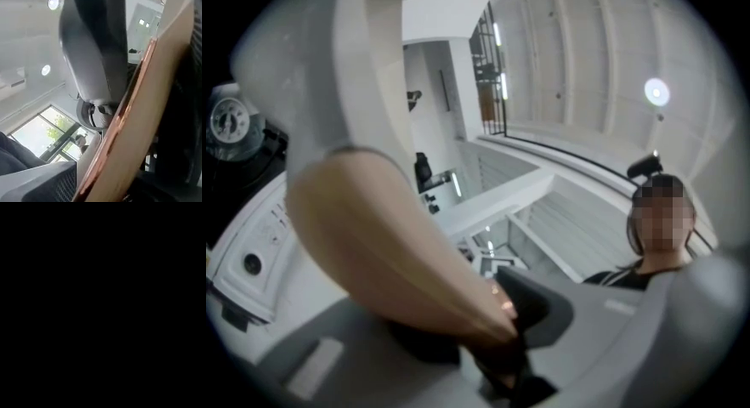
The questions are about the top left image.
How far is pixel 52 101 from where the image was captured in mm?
6295

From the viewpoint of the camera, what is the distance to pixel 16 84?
4.67 meters

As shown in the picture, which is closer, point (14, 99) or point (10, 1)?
point (10, 1)

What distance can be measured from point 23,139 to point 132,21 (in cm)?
640.3

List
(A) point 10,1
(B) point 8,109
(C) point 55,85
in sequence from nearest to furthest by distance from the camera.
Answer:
(A) point 10,1, (B) point 8,109, (C) point 55,85

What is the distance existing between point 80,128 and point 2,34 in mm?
4929

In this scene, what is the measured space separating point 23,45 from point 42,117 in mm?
3240

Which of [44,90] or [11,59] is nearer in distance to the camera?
[11,59]

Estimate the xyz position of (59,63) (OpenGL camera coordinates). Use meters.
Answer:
(-2.124, 1.919, -6.296)

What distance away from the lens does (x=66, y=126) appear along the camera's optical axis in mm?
5719

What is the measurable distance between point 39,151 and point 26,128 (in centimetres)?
122.1

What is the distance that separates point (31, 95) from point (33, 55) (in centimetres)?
178.5

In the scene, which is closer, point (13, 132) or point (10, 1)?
point (10, 1)

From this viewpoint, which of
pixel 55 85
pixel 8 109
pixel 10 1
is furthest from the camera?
pixel 55 85

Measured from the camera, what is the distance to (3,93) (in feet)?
14.00

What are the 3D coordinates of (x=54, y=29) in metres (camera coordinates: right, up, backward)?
(-2.068, 3.279, -5.246)

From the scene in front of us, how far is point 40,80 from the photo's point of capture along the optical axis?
5.67 meters

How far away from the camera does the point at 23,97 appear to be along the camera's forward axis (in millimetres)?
5150

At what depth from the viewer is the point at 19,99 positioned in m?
5.00

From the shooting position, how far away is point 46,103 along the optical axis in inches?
243.94

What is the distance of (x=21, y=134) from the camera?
189.41 inches

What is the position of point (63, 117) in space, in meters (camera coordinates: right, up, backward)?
(-1.783, -0.768, -6.030)

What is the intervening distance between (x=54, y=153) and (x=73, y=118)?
5.997 feet
